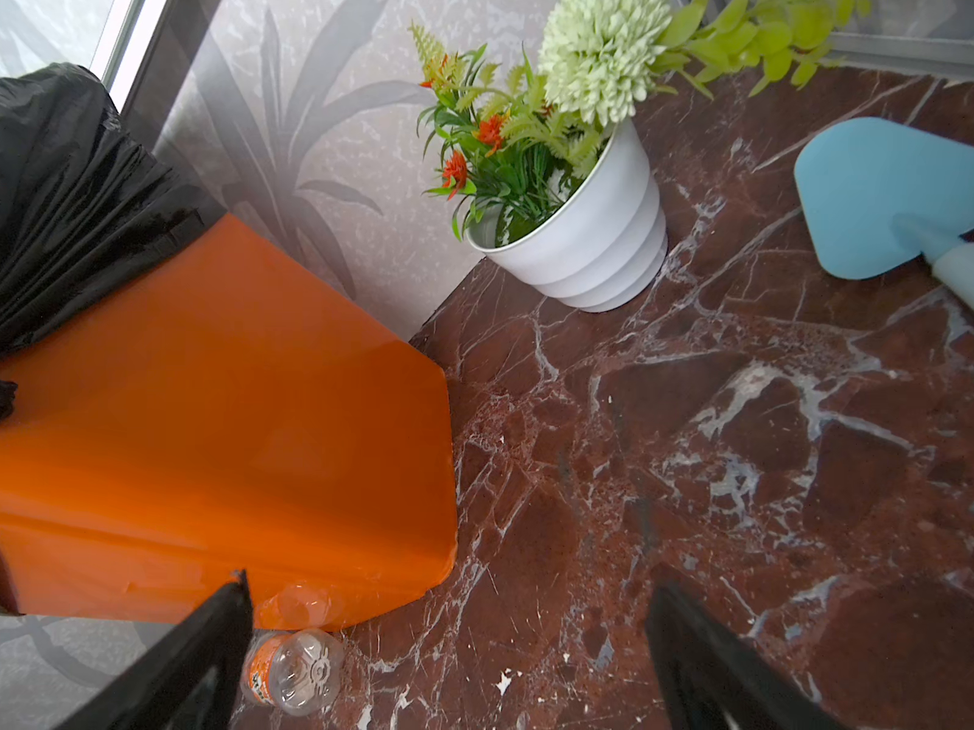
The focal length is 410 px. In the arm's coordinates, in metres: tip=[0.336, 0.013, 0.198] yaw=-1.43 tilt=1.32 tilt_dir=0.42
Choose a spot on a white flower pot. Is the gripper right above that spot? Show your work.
White flower pot: pixel (590, 257)
Going straight down, the gripper lands at: (737, 678)
Gap right in the picture ≈ 0.029 m (measured parallel to the ground, though from here the point appears left of the landing spot)
Gap up in the picture ≈ 0.211 m
Picture right, in the arm's axes = (cos(yaw), sin(yaw)) = (cos(-1.43), sin(-1.43)) = (0.140, -0.990)
Picture up, in the arm's axes = (-sin(yaw), cos(yaw)) = (0.990, 0.140)
Move = gap right × picture right + gap up × picture up = 0.029 × (0.140, -0.990) + 0.211 × (0.990, 0.140) = (0.213, 0.001) m
Goal = tip + move = (0.336, 0.013) + (0.213, 0.001) = (0.549, 0.014) m
Distance to move = √(0.213² + 0.001²) = 0.213 m
Lined up (within 0.02 m)? 0.213 ≥ 0.02, so no
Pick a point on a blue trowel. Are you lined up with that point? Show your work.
Blue trowel: pixel (898, 188)
Going straight down, the gripper lands at: (737, 678)
Gap right in the picture ≈ 0.167 m
Gap up in the picture ≈ 0.182 m
Picture right, in the arm's axes = (cos(yaw), sin(yaw)) = (cos(-1.43), sin(-1.43)) = (0.140, -0.990)
Picture up, in the arm's axes = (-sin(yaw), cos(yaw)) = (0.990, 0.140)
Move = gap right × picture right + gap up × picture up = 0.167 × (0.140, -0.990) + 0.182 × (0.990, 0.140) = (0.204, -0.140) m
Goal = tip + move = (0.336, 0.013) + (0.204, -0.140) = (0.540, -0.127) m
Distance to move = √(0.204² + (-0.140)²) = 0.247 m
Lined up (within 0.02 m)? 0.247 ≥ 0.02, so no
